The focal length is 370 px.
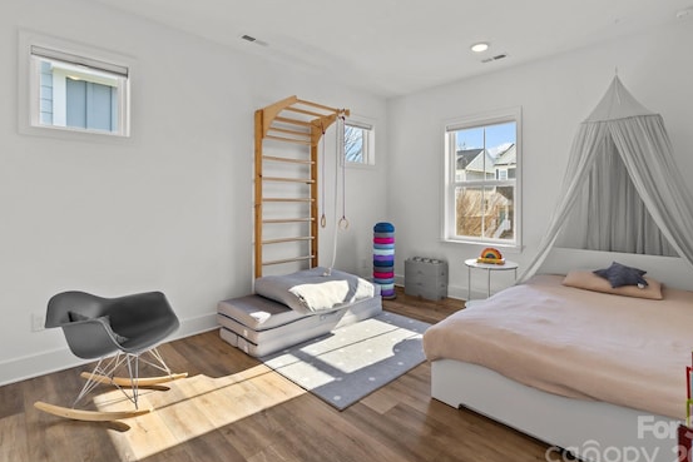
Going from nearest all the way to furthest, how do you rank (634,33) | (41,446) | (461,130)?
(41,446), (634,33), (461,130)

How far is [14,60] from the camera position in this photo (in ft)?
8.30

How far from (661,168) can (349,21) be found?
106 inches

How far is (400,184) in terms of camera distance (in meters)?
5.09

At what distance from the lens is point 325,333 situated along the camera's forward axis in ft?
11.0

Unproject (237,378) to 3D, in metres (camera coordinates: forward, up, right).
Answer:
(2.59, -1.02, -0.75)

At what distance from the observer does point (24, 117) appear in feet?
8.41

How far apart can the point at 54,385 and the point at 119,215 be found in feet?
4.00

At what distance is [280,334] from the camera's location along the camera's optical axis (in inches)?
119

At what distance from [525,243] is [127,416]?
12.2 ft

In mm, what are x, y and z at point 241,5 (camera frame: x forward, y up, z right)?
(2792, 1719, -796)

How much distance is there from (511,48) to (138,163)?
350cm

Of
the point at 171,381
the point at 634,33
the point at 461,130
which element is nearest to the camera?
the point at 171,381

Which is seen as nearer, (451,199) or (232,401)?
(232,401)

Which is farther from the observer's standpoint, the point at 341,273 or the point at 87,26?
the point at 341,273

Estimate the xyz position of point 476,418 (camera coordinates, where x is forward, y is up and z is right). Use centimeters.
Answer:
(205, -106, 74)

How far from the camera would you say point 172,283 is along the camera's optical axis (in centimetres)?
328

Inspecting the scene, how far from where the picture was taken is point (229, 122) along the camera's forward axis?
3546 millimetres

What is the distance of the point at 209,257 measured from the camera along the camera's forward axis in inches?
137

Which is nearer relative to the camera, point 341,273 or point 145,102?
point 145,102

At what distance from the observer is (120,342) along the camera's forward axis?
2.30 metres

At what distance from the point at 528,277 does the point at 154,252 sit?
3249 millimetres

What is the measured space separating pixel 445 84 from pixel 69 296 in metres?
4.28
